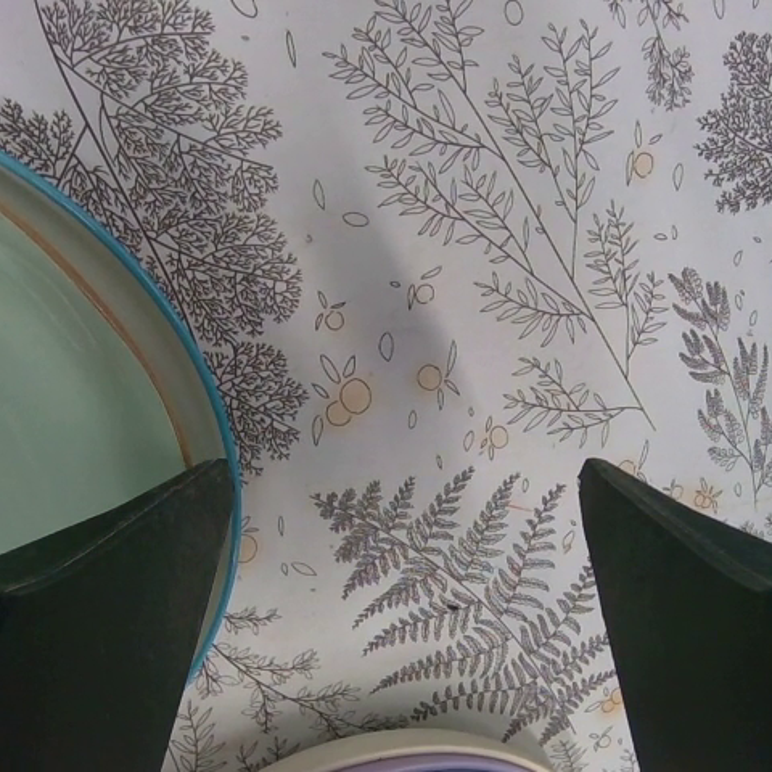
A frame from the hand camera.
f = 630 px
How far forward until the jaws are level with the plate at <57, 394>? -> 1.5 centimetres
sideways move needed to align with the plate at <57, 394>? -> 8.3 centimetres to the left
